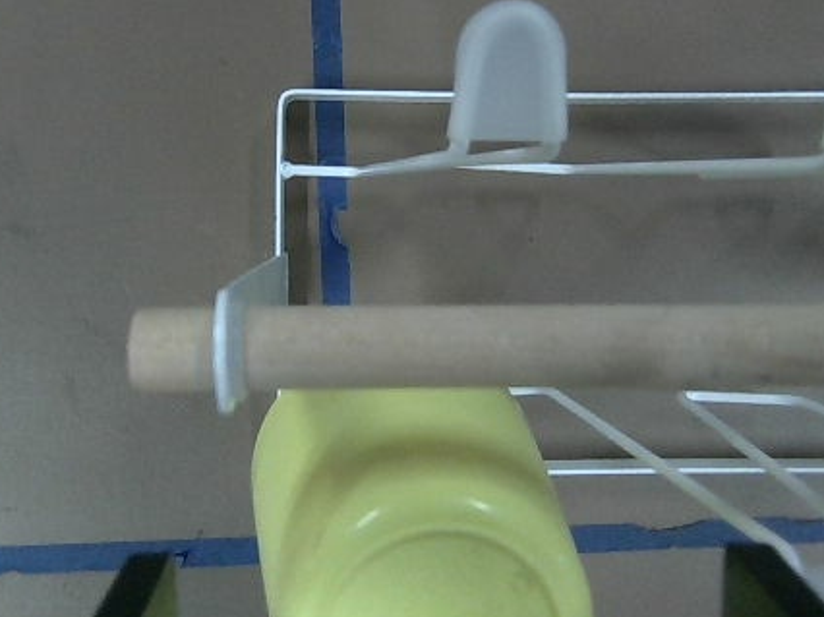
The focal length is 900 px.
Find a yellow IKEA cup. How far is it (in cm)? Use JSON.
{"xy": [422, 573], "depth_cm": 15.6}
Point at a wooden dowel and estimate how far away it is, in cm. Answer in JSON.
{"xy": [457, 345], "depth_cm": 14.3}
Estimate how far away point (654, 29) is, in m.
0.31
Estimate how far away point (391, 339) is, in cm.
14.2
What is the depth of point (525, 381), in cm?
14.6
